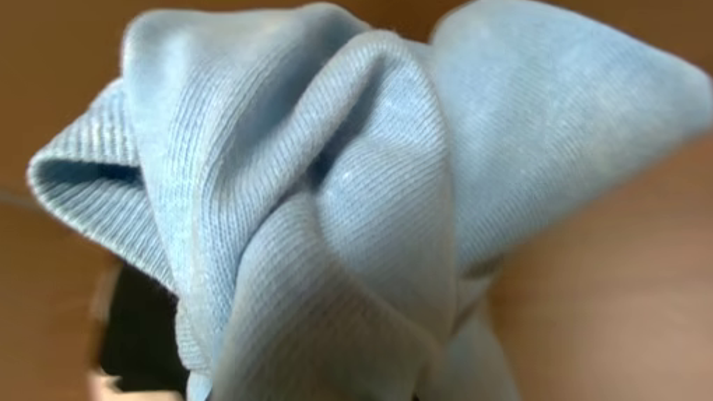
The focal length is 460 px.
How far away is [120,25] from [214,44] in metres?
0.221

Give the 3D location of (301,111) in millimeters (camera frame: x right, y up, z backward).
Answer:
(-12, 20, -100)

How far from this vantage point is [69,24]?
10.68 inches

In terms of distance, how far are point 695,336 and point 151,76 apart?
40.3 cm

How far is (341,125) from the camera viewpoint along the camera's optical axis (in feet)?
0.335

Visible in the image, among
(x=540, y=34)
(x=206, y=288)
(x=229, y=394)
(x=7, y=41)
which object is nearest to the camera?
(x=229, y=394)

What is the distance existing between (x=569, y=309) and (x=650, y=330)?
0.055 metres

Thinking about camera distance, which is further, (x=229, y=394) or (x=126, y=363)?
(x=126, y=363)

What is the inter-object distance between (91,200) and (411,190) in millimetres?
87

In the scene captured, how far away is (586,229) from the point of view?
399 millimetres

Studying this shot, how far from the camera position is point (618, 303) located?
14.66 inches

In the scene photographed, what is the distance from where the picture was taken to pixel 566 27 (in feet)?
0.373

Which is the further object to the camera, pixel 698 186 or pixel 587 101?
pixel 698 186

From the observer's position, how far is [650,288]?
36.7cm

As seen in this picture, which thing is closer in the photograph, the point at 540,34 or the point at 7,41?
the point at 540,34

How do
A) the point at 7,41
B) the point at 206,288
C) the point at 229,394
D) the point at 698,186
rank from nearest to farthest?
the point at 229,394 → the point at 206,288 → the point at 7,41 → the point at 698,186

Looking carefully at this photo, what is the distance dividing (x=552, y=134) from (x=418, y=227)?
3.8cm

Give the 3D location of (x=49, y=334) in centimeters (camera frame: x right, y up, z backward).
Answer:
(-44.8, -19.6, -63.4)

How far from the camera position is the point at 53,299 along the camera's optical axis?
25.78 inches

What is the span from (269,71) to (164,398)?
1.350 ft

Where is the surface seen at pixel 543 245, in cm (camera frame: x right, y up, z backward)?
(16.2, -3.9, -40.8)

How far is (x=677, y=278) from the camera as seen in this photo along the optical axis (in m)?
0.363

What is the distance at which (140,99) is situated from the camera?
102 millimetres
